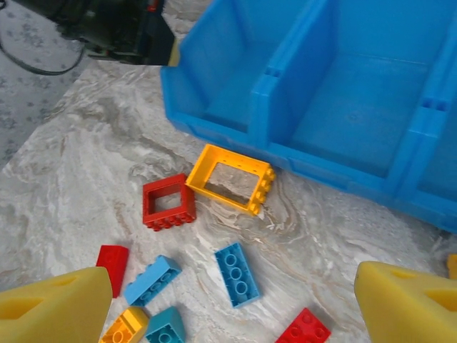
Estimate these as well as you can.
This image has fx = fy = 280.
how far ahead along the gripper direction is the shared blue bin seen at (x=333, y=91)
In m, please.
0.336
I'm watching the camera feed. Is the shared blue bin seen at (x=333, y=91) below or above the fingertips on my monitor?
above
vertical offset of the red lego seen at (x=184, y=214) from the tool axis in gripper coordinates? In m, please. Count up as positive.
-0.126
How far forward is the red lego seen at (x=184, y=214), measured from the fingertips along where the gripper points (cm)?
22.6
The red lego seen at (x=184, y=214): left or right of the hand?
left
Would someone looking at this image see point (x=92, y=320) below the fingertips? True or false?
true
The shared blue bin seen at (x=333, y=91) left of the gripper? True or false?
false
